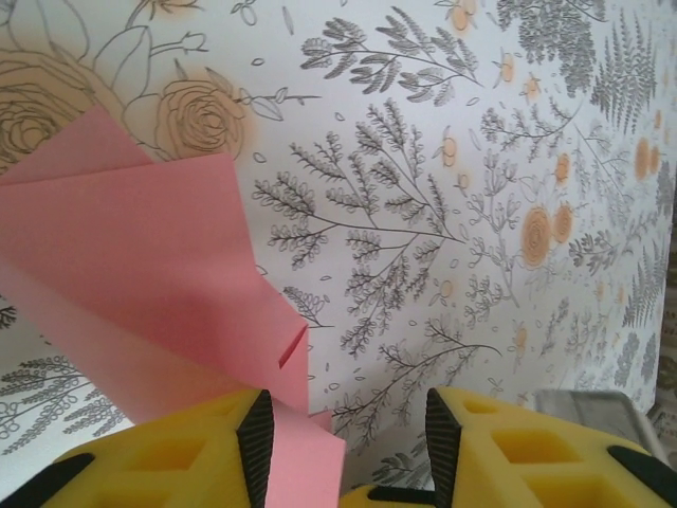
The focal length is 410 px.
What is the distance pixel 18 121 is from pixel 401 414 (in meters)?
0.18

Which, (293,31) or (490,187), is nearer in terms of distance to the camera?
(293,31)

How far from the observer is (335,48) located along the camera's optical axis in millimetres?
149

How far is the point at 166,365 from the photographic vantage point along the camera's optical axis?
0.395ft

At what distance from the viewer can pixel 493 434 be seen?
2.66 inches

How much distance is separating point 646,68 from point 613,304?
217 mm

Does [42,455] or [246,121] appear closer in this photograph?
[42,455]

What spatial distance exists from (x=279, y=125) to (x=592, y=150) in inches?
10.89

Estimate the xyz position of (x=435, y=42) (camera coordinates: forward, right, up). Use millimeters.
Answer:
(184, 42, 95)

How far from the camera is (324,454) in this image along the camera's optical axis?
165 millimetres

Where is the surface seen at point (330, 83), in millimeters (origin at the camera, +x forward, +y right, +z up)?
(150, -4, 62)

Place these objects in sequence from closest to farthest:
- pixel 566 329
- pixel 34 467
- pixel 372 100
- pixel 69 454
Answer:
pixel 69 454, pixel 34 467, pixel 372 100, pixel 566 329

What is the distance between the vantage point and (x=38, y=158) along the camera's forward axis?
97mm

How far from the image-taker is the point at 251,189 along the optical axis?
13.4 cm

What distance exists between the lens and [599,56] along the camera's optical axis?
0.30m

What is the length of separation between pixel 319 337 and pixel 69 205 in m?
0.09

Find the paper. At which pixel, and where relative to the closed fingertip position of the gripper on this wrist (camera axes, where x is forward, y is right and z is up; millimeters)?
(160, 275), offset (23, -53, 28)

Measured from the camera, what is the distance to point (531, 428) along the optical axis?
0.07 metres
